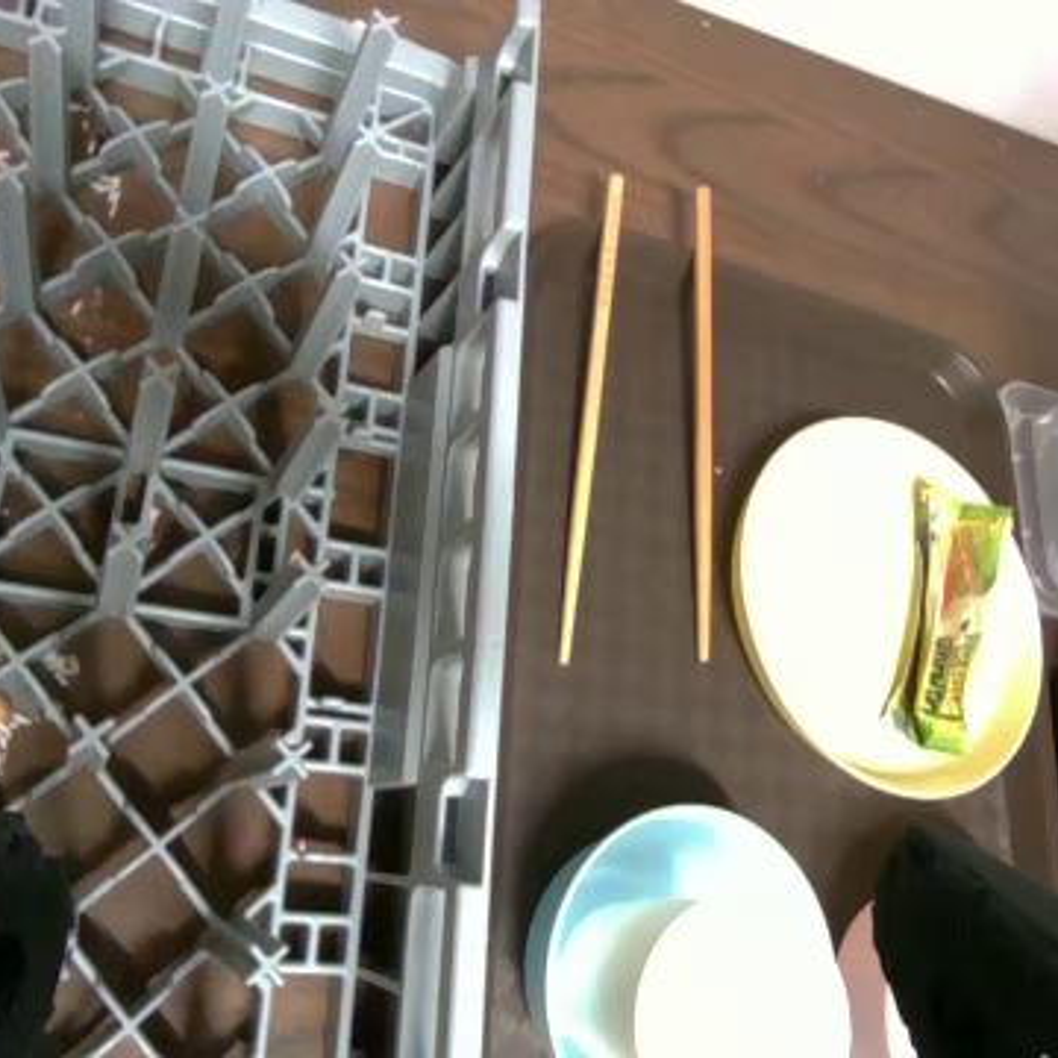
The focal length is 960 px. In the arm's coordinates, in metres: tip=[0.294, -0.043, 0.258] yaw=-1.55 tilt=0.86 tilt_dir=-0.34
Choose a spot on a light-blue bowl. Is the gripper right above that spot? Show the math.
Light-blue bowl: pixel (686, 853)
Spot straight below the gripper: (172, 861)
Error right in the picture ≈ 0.186 m
Error up in the picture ≈ 0.004 m
Picture right, in the arm's axes = (cos(yaw), sin(yaw)) = (cos(-1.55), sin(-1.55)) = (0.021, -1.000)
Picture up, in the arm's axes = (-sin(yaw), cos(yaw)) = (1.000, 0.021)
Move = error right · picture right + error up · picture up = 0.186 · (0.021, -1.000) + 0.004 · (1.000, 0.021) = (0.008, -0.186) m
New position = tip + move = (0.294, -0.043) + (0.008, -0.186) = (0.302, -0.229) m
Length of the move = √(0.008² + (-0.186)²) = 0.186 m
Lined up (within 0.02 m)? 0.186 ≥ 0.02, so no
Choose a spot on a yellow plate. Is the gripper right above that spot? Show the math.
Yellow plate: pixel (824, 583)
Spot straight below the gripper: (172, 861)
Error right in the picture ≈ 0.294 m
Error up in the picture ≈ 0.130 m
Picture right, in the arm's axes = (cos(yaw), sin(yaw)) = (cos(-1.55), sin(-1.55)) = (0.021, -1.000)
Picture up, in the arm's axes = (-sin(yaw), cos(yaw)) = (1.000, 0.021)
Move = error right · picture right + error up · picture up = 0.294 · (0.021, -1.000) + 0.130 · (1.000, 0.021) = (0.136, -0.291) m
New position = tip + move = (0.294, -0.043) + (0.136, -0.291) = (0.430, -0.334) m
Length of the move = √(0.136² + (-0.291)²) = 0.321 m
Lined up (within 0.02 m)? 0.321 ≥ 0.02, so no
